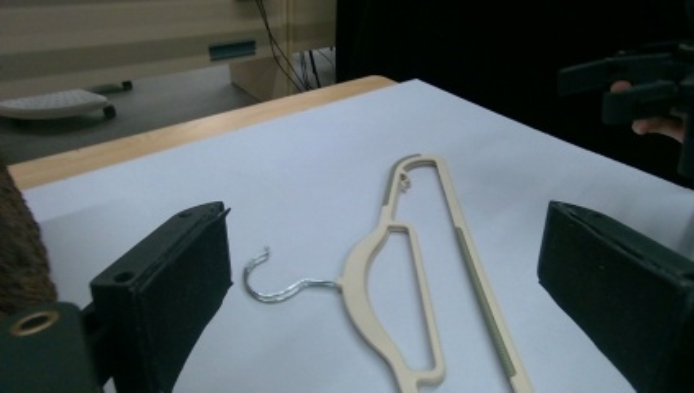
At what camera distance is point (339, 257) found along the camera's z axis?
323mm

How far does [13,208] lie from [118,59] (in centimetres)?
126.6

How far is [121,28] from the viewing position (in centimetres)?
120.8

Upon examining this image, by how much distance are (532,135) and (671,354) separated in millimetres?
564

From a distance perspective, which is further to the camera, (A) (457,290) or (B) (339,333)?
(A) (457,290)

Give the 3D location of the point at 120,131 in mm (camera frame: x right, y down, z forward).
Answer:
(-1029, -292, 1598)

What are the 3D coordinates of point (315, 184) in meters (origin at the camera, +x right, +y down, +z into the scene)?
(-0.037, -0.014, 0.407)

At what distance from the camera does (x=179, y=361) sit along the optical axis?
71 mm

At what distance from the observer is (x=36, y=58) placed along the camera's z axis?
109.8 centimetres

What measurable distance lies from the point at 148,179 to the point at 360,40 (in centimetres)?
129.6

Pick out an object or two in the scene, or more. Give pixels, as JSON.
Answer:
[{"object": "hanger", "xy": [372, 271]}]

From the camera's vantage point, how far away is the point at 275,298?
0.922 ft

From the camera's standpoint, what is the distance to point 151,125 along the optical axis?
1.665 m

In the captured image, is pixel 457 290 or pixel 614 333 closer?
pixel 614 333

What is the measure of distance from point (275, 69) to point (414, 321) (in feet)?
5.617

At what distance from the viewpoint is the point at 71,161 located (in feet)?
1.416

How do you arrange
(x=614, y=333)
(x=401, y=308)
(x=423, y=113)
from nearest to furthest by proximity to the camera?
(x=614, y=333) < (x=401, y=308) < (x=423, y=113)

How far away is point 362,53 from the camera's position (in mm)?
1526
